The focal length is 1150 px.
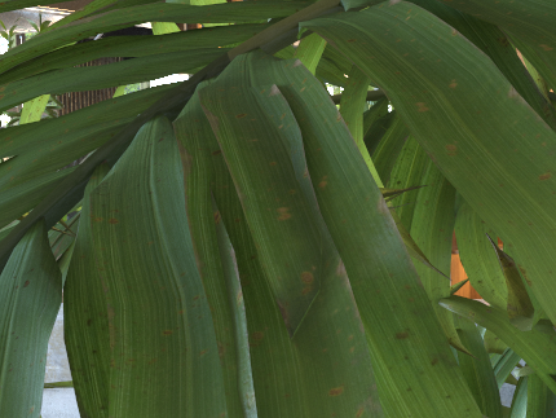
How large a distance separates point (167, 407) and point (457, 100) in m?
0.13

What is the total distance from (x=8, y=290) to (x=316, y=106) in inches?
4.4

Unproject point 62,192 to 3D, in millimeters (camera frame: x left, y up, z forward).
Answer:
(75, 7, 431)

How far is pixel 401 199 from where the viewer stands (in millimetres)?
1134

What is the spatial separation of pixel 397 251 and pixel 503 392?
251cm

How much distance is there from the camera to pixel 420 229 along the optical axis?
1.02 meters

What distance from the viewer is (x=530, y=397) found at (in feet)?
4.34

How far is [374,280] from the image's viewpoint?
0.30m

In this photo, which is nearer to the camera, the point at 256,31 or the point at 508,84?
the point at 508,84

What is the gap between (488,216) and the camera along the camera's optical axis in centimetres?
31

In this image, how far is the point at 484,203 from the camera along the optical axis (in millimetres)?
314

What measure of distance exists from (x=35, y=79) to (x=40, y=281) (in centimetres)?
17

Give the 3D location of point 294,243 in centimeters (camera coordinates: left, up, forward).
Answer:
(0, -1, 32)

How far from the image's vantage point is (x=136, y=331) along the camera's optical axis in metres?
0.32

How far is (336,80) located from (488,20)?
83cm

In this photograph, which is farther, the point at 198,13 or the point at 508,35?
the point at 198,13

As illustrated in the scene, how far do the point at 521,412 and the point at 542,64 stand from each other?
1532mm

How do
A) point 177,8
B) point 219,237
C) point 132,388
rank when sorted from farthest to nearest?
point 177,8
point 219,237
point 132,388

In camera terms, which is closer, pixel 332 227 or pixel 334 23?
pixel 332 227

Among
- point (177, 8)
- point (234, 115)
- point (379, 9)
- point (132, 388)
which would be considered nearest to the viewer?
point (132, 388)

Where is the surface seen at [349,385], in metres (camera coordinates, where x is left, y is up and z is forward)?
(-0.02, -0.04, 0.28)

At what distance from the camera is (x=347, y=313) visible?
0.29 m

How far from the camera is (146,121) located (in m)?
0.46
